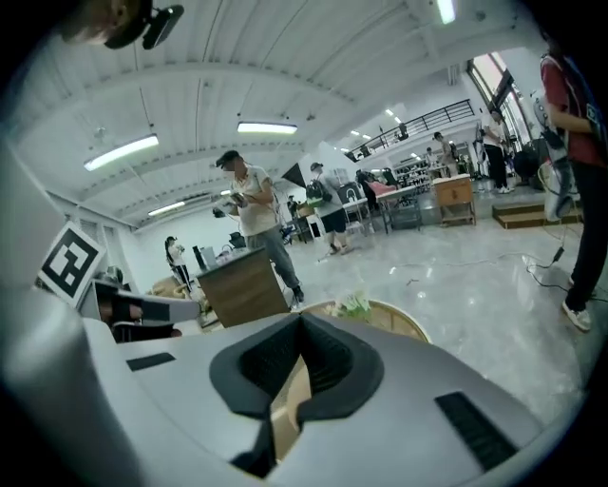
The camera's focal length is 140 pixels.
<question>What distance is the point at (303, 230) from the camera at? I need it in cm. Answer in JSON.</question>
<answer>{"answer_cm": 442}</answer>
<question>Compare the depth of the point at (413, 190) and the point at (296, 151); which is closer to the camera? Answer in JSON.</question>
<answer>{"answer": "point at (413, 190)"}</answer>
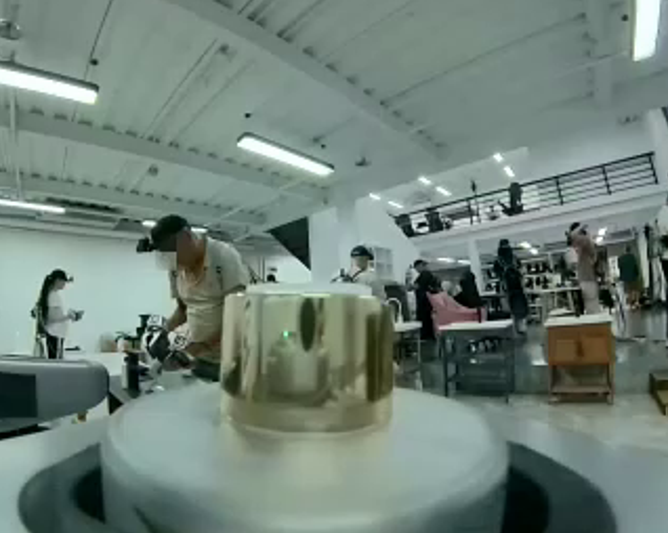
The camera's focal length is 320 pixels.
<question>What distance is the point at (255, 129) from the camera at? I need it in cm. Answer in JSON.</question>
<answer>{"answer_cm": 285}</answer>
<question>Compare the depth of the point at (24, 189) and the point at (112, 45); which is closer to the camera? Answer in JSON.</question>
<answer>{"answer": "point at (112, 45)"}</answer>
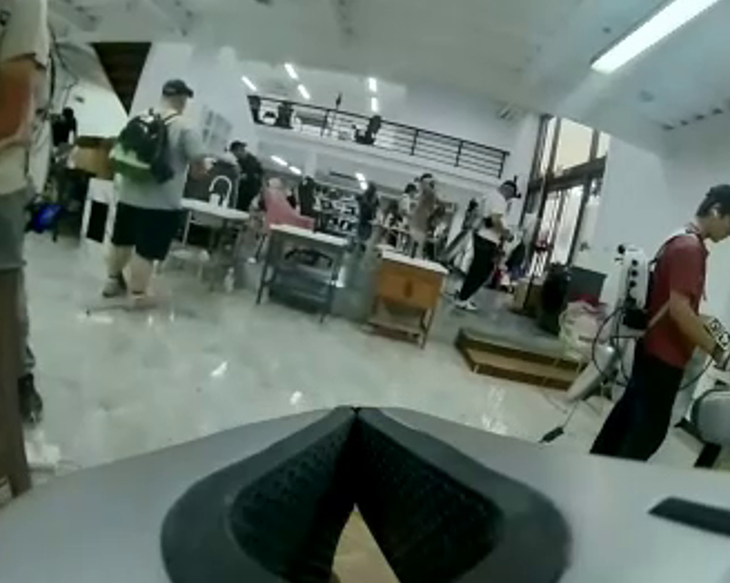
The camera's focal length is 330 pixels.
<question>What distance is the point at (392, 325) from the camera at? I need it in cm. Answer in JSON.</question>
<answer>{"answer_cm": 305}</answer>
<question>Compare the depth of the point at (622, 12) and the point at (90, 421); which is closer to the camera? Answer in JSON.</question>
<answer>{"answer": "point at (90, 421)"}</answer>
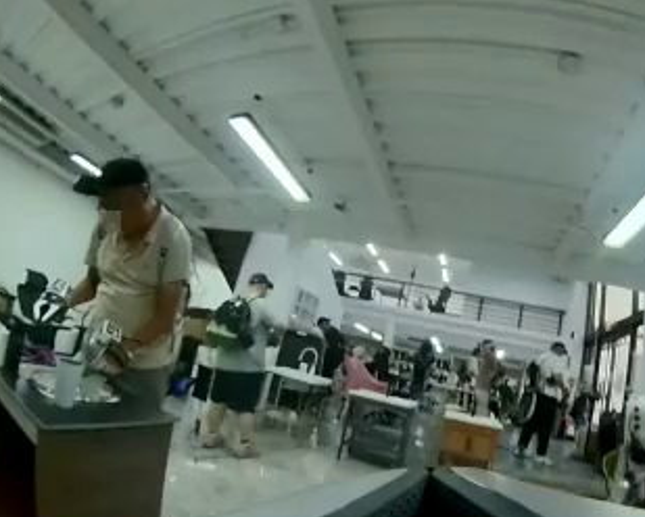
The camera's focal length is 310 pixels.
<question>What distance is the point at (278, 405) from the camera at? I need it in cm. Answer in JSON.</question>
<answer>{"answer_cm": 358}</answer>
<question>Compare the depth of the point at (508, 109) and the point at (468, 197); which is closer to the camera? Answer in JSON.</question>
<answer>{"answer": "point at (508, 109)"}</answer>
